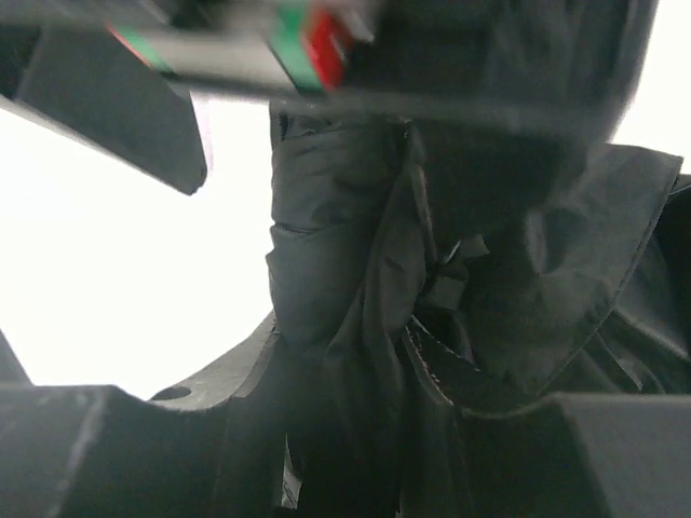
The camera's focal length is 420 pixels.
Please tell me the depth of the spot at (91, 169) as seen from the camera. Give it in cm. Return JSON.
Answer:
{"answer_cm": 17.2}
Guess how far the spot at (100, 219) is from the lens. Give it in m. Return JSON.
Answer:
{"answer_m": 0.174}
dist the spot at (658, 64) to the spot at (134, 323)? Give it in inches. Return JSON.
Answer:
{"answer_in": 8.7}
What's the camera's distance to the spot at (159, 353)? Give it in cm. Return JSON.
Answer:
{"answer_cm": 18.0}
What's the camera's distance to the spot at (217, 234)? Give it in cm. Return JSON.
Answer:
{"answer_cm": 17.1}
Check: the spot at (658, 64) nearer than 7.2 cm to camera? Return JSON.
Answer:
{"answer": false}
